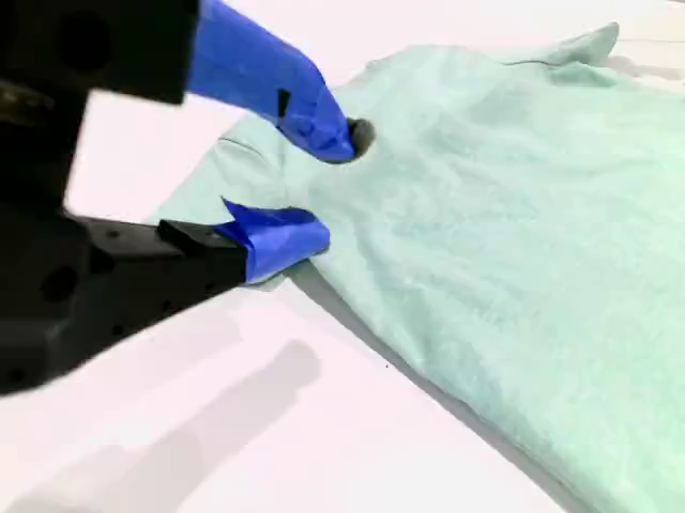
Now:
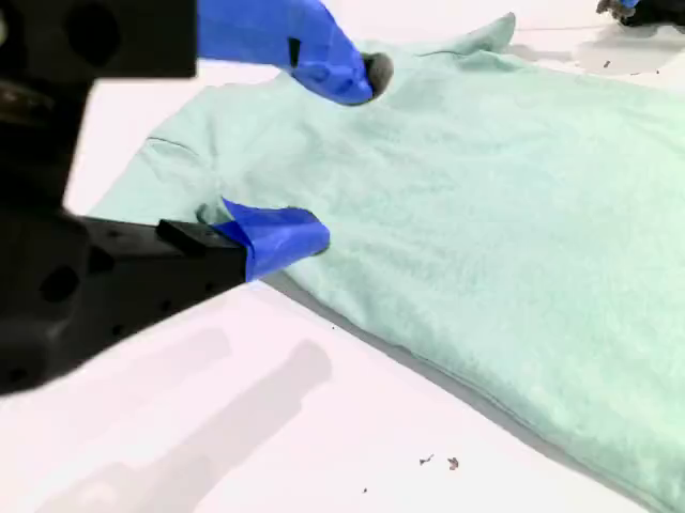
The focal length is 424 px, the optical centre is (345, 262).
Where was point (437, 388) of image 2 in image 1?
[500, 457]
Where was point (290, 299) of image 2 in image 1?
[343, 326]
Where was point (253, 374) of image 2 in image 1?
[295, 407]
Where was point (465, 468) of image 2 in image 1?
out of view
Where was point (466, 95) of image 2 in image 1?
[555, 112]
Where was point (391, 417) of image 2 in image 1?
[444, 484]
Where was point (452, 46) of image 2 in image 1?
[543, 55]
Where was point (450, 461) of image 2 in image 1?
out of view
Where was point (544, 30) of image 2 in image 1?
[651, 42]
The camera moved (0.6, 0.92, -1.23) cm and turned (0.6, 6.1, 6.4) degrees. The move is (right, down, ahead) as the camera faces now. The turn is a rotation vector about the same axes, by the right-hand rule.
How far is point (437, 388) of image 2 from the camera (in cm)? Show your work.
Same point in image 1: (500, 457)
Lens distortion: small
Corrected for the turn = (500, 457) rotated by (-0.6, -6.1, -6.4) degrees = (471, 440)
Parallax in y = 440 - 388 = 52 px
Pixels from centre = 440 - 262 = 178 px
Depth = (focal length × move down - pixels from centre × move ahead) / parallax = (424 × 0.92 - 178 × (-1.23)) / 52 = (390.08 - (-218.94)) / 52 = 609.02 / 52 = 11.7 cm
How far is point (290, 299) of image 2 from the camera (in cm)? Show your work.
Same point in image 1: (343, 326)
Lens distortion: small
Corrected for the turn = (343, 326) rotated by (-0.6, -6.1, -6.4) degrees = (305, 333)
Parallax in y = 333 - 299 = 34 px
Pixels from centre = 333 - 262 = 71 px
Depth = (focal length × move down - pixels from centre × move ahead) / parallax = (424 × 0.92 - 71 × (-1.23)) / 34 = (390.08 - (-87.33)) / 34 = 477.41 / 34 = 14.0 cm
